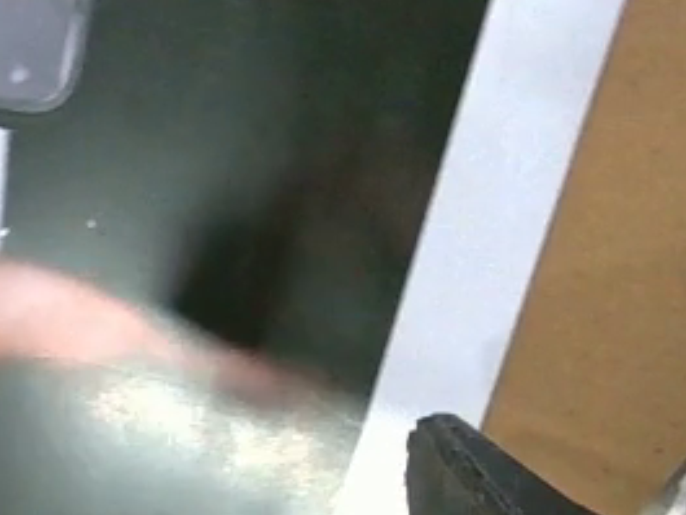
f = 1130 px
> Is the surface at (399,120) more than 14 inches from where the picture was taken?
no
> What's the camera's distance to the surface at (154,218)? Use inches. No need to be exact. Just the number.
7
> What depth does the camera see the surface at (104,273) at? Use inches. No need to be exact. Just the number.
7
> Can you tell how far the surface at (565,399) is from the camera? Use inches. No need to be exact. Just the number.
7
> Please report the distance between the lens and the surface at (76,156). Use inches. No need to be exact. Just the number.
7
